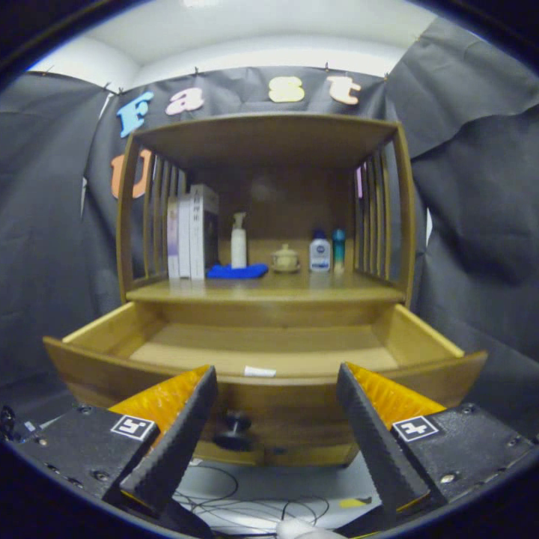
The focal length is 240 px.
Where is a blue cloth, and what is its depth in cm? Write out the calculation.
Pixel: (221, 272)
Edges: (207, 272), (267, 270)
Apparent size = sqrt((267 - 207)**2 + (272 - 270)**2) = 60 px
Actual size ~ 15.3 cm
Depth = focal length * actual size / apparent size = 240 * 15.3 / 60 = 61.2 cm
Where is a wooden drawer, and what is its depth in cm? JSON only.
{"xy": [158, 337], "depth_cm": 44.8}
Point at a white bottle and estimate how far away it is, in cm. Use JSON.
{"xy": [237, 240], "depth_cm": 67.3}
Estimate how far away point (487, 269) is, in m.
0.61
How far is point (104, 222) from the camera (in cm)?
94.4
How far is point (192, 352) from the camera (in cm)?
40.1
